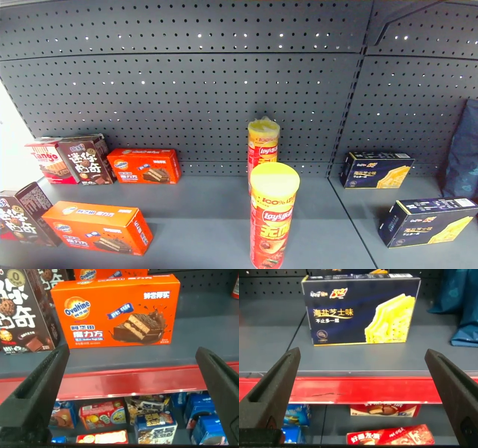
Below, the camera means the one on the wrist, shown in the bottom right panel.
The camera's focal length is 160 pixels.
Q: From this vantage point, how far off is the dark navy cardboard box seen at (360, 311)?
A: The depth is 0.239 m.
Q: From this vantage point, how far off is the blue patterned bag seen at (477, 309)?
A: The depth is 0.260 m.
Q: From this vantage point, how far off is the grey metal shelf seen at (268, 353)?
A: The depth is 0.257 m.
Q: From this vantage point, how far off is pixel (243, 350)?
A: The depth is 0.262 m.
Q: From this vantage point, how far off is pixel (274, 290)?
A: The depth is 0.422 m.
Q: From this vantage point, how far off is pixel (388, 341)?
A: The depth is 0.276 m.
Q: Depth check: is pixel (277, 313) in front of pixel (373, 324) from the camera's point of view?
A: No
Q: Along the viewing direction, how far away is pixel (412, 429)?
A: Maybe 0.467 m.
